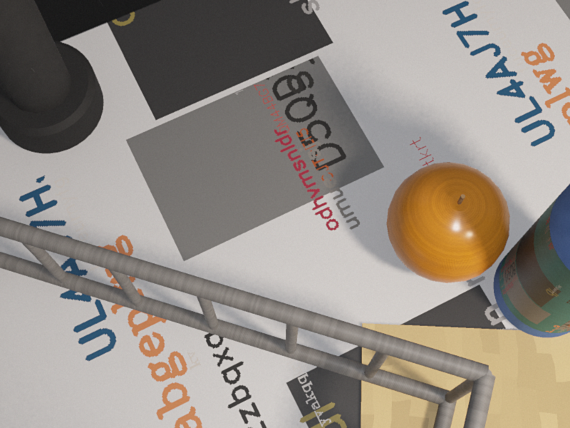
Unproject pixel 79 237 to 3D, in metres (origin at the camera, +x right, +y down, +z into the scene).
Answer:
(-0.139, 0.016, 0.539)

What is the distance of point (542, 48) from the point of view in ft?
1.944

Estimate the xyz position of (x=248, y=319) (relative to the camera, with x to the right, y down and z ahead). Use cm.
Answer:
(-2.4, 6.9, 52.0)

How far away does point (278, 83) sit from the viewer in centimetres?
58.1

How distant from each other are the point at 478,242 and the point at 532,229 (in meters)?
0.033

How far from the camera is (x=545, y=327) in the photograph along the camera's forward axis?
0.490 m

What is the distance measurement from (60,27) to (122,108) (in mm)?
894

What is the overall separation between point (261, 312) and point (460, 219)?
13.8 cm

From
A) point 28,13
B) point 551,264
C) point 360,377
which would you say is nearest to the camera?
point 551,264

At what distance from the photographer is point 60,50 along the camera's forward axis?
1.801ft

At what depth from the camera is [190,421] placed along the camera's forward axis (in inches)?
19.59

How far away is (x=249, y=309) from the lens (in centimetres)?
41.3

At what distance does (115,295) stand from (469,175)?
0.771 feet

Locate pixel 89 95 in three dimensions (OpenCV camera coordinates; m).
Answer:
(-0.132, -0.080, 0.539)

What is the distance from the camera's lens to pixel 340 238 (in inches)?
21.25

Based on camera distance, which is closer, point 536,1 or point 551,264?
point 551,264

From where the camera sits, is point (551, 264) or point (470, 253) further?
point (470, 253)

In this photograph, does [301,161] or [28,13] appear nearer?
[28,13]

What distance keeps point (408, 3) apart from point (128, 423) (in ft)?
1.194

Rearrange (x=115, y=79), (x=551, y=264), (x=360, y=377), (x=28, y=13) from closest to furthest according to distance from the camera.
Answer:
1. (x=551, y=264)
2. (x=28, y=13)
3. (x=360, y=377)
4. (x=115, y=79)

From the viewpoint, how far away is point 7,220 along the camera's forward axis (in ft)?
1.408

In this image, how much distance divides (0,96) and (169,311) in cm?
18.6

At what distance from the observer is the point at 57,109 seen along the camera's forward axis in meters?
0.533
